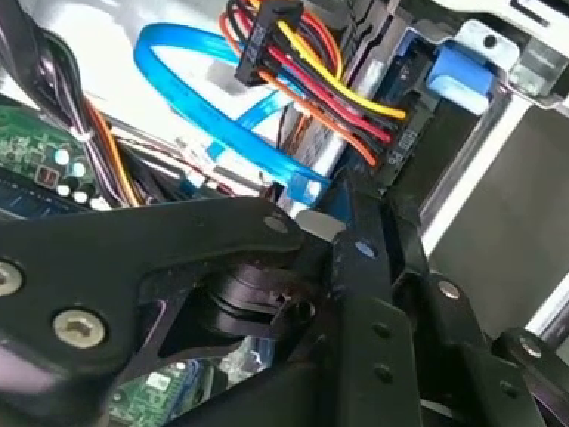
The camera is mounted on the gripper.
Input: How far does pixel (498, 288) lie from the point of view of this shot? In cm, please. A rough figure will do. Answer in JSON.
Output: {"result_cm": 23}
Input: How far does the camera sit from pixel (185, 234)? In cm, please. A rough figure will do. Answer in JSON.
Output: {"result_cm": 10}
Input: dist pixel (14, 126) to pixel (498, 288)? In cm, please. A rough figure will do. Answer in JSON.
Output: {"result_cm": 25}
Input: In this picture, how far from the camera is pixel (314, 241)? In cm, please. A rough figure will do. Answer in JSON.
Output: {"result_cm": 12}
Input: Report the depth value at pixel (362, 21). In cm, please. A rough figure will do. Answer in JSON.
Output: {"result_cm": 24}
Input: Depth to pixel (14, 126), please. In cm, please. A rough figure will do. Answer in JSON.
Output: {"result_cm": 31}
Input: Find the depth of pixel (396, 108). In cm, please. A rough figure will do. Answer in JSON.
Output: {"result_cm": 16}
